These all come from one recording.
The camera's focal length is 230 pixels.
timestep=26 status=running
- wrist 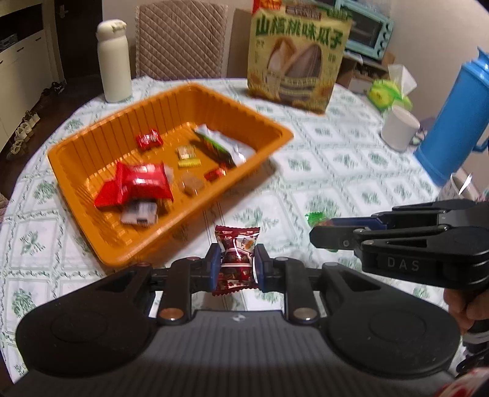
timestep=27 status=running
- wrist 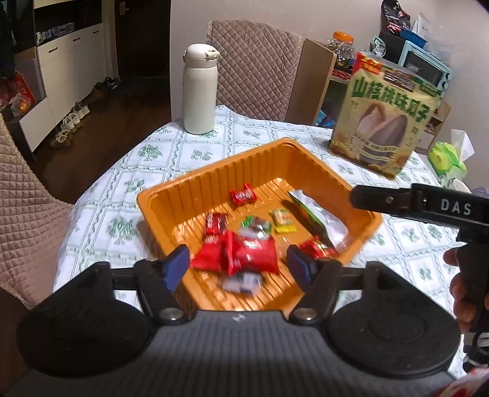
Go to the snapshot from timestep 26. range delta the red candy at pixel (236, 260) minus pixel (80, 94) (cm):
-172.9
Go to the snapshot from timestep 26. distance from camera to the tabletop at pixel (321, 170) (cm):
34.9
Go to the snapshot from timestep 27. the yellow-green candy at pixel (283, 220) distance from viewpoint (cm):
32.4
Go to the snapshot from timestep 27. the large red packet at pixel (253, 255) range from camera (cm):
23.5
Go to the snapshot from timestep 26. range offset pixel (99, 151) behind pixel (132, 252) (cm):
12.1
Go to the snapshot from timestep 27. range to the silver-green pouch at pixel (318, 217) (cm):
31.7
